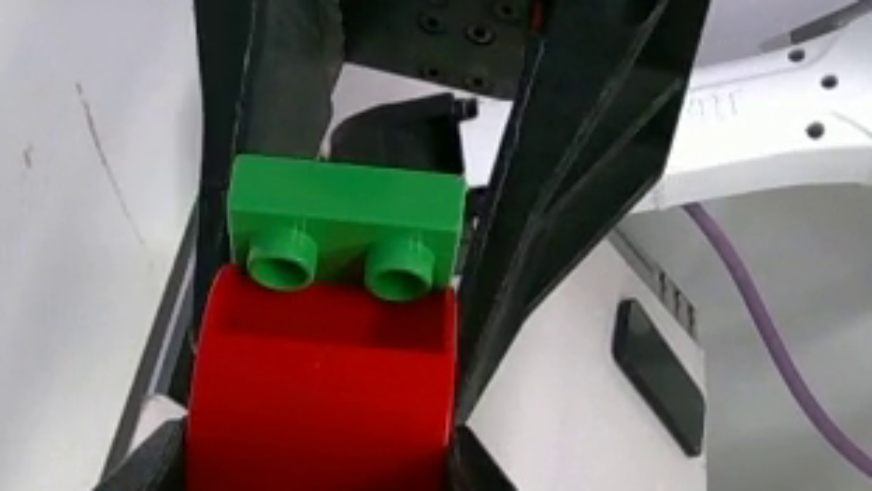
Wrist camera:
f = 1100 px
Q1. Splitting the image down the middle and listing items per half, on which half's list, left or right, does the slim lighter green brick at [304, 220] not appear?
A1. right

Q2. If the items were numbered upward starting from the bottom of the picture, which of the slim lighter green brick at [304, 220] or the red lego at [323, 380] gets the smaller number?
A2. the red lego

Q3. A hand reaching in from which edge of the photo is less likely to knock the slim lighter green brick at [304, 220], right or left?
A3. right

